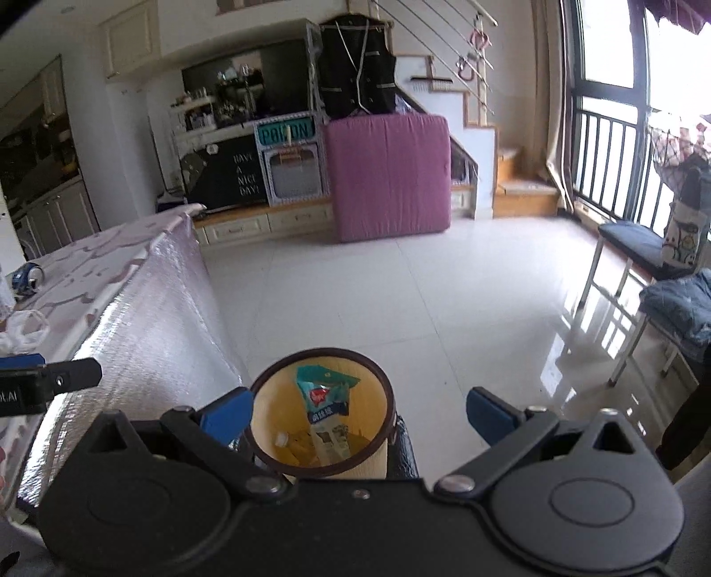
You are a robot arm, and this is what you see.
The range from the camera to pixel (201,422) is 0.091 meters.
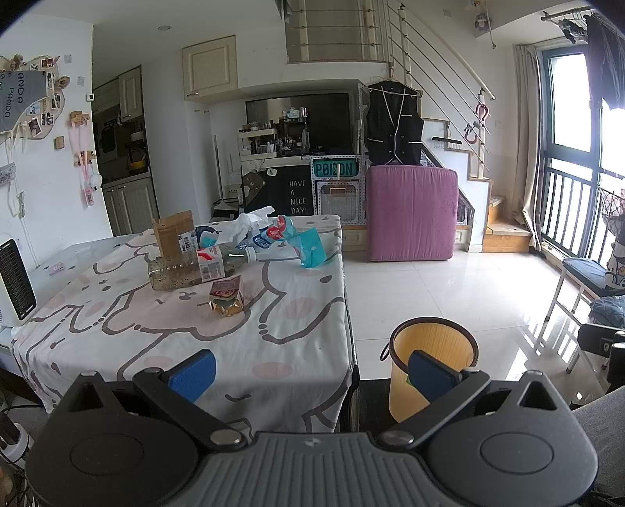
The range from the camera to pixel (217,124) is 2.389 meters.
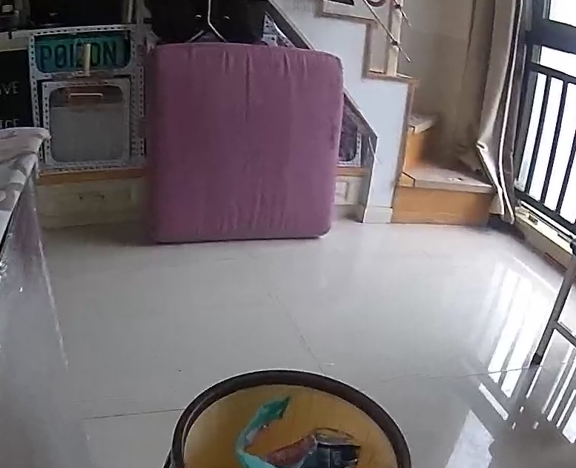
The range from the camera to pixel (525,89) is 2.736 meters.
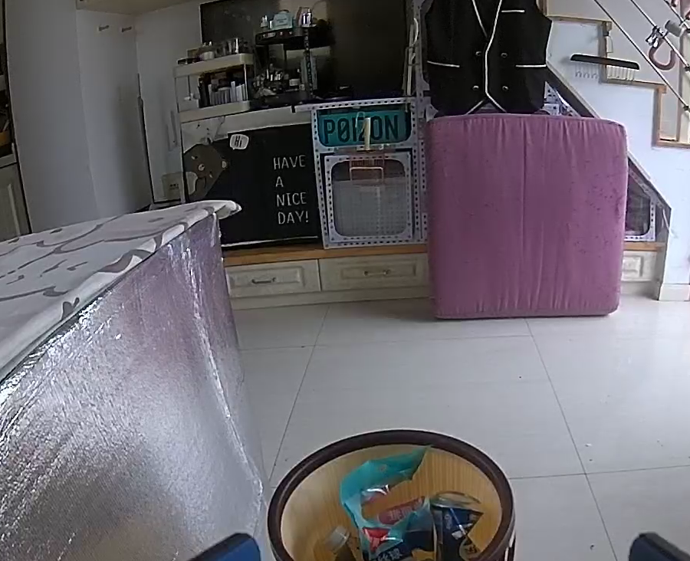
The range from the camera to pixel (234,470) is 0.721 meters.
